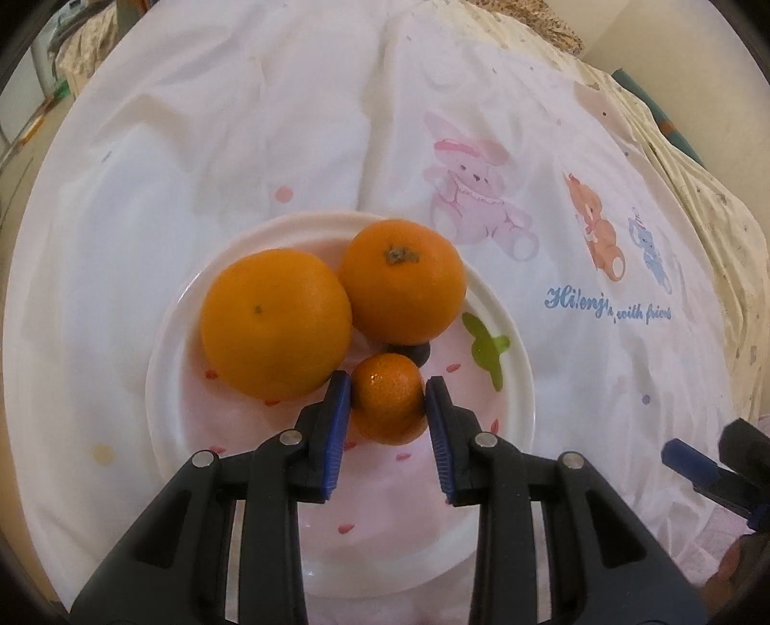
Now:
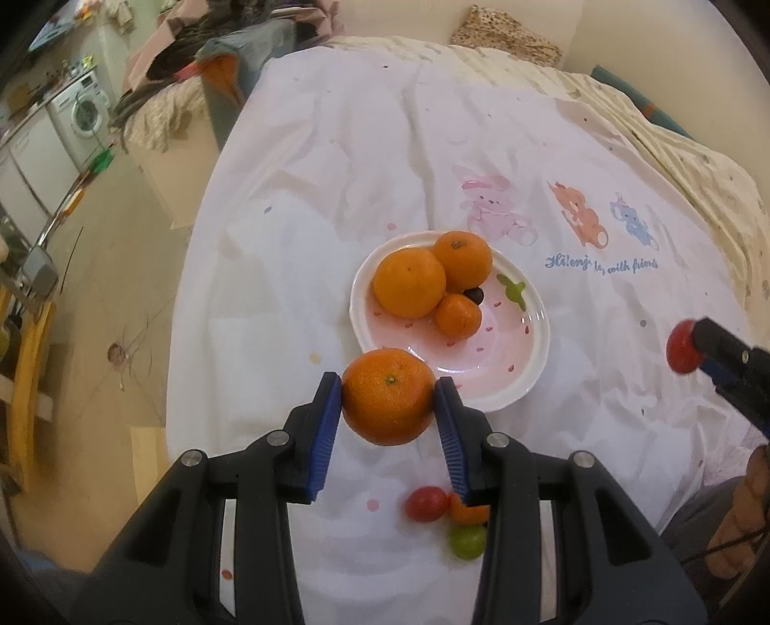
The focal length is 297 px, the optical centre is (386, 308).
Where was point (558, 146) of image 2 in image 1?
[574, 131]
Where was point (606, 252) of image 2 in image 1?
[620, 287]
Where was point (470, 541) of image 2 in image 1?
out of view
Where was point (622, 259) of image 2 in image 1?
[635, 302]
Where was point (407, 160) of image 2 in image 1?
[356, 93]
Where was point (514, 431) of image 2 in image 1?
[435, 580]
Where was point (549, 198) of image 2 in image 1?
[561, 191]
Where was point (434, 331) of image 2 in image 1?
hidden
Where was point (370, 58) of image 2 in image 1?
out of view
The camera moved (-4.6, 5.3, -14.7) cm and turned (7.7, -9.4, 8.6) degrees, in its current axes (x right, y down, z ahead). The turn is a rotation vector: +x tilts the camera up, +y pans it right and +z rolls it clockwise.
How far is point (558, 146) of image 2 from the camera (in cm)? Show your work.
In image 1: (574, 131)
Lens distortion: too large to triangulate
Depth ≈ 48.1 cm
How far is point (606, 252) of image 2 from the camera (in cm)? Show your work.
In image 1: (620, 287)
Lens distortion: too large to triangulate
Depth ≈ 35.8 cm
